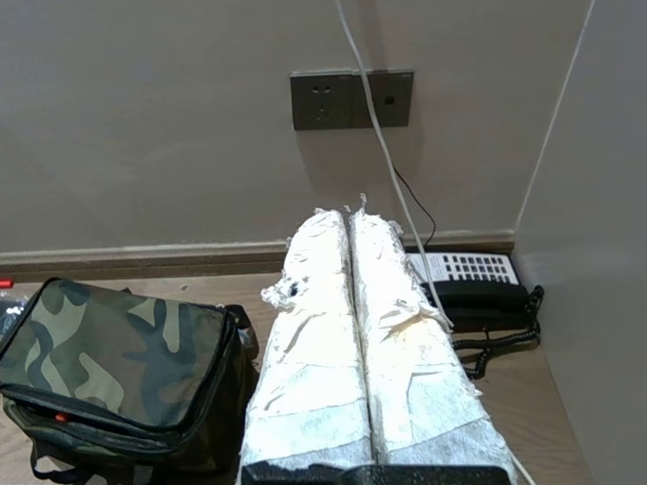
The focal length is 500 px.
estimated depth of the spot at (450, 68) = 73.1 cm
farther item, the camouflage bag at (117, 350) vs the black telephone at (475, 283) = The black telephone
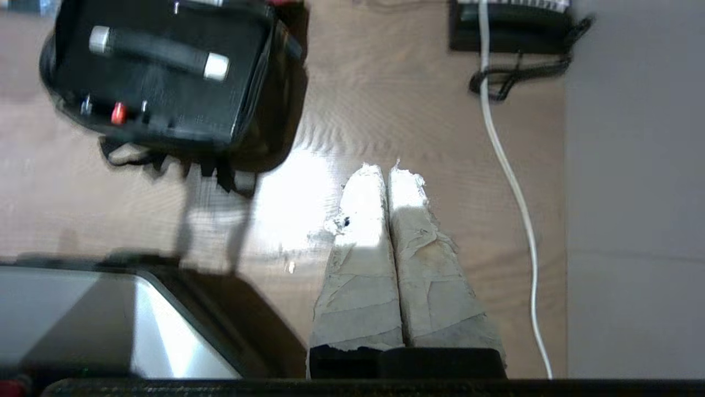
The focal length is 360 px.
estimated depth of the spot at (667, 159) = 43.6 cm
